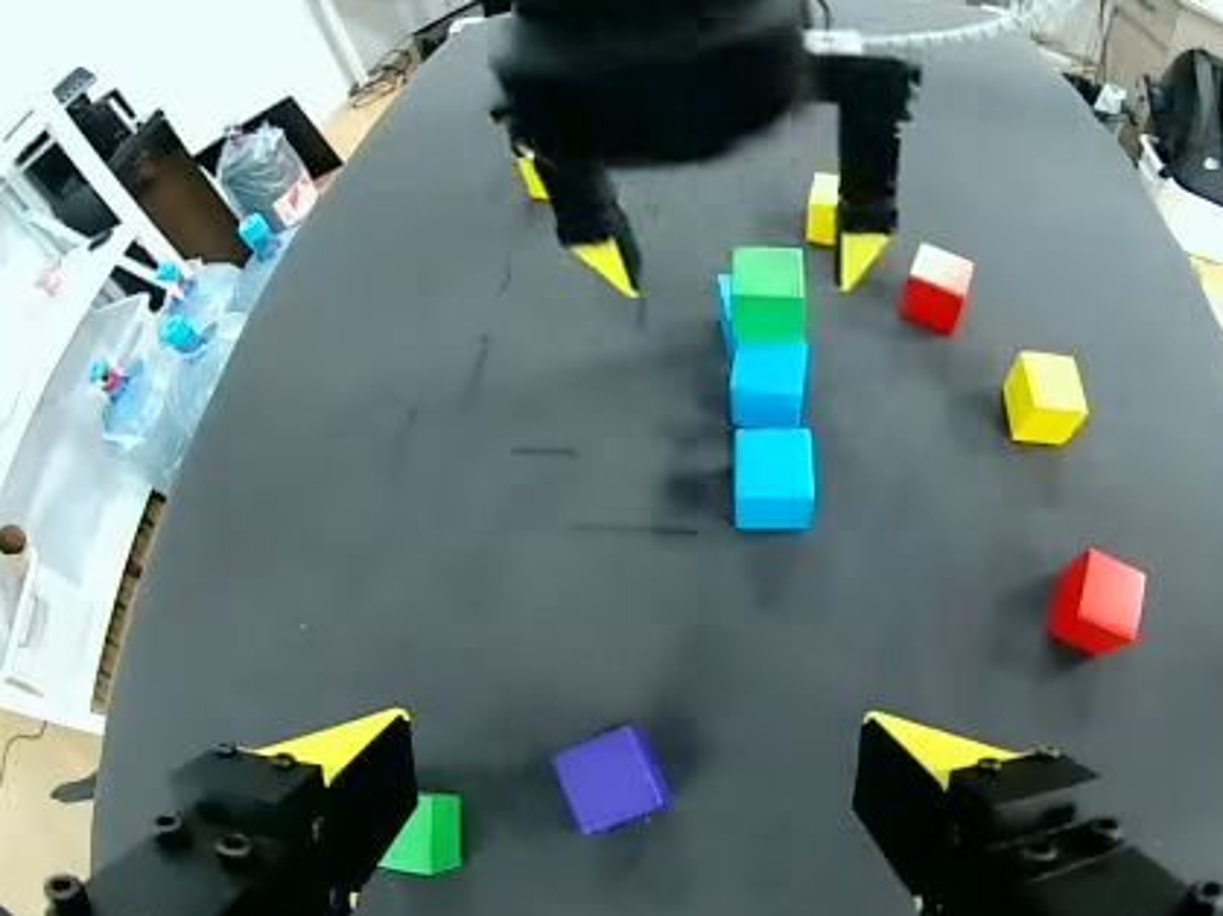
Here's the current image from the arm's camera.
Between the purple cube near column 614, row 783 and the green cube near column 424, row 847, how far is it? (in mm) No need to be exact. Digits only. 76
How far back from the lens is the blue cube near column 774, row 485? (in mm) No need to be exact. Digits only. 224
